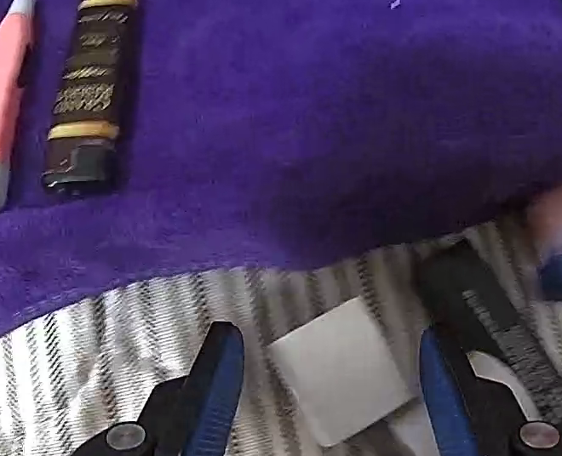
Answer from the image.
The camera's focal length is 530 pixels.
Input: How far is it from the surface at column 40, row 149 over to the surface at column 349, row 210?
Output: about 0.103 metres
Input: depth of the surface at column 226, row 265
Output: about 0.141 metres
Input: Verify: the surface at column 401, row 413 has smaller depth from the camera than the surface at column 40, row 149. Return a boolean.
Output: true
